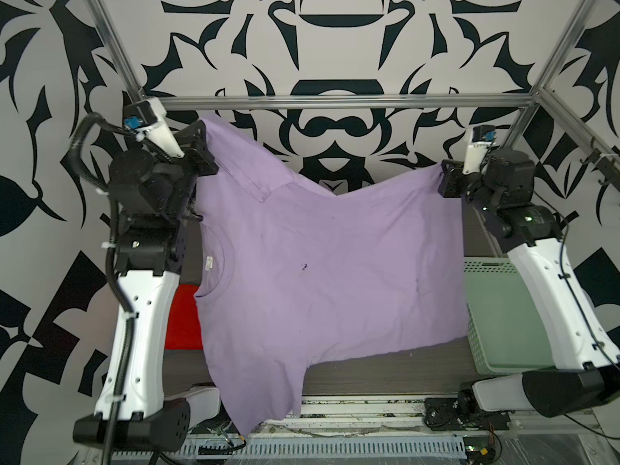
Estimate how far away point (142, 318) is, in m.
0.397
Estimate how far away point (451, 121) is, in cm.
102.5
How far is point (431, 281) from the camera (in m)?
0.729
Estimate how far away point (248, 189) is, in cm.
63.3
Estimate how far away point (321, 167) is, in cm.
117.6
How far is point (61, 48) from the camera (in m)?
0.684
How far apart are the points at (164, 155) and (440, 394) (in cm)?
84.4
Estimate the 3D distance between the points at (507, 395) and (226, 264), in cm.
58.0
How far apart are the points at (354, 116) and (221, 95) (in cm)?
42.6
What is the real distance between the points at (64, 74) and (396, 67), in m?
0.836
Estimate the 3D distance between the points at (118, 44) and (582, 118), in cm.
123.3
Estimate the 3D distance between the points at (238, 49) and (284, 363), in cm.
81.7
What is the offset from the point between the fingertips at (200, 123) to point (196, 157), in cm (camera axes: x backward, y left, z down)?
6.9, -2.2, 8.0
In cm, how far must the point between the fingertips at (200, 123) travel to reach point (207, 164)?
11.2
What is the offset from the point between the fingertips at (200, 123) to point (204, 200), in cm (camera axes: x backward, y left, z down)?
-4.3, 0.8, 13.9
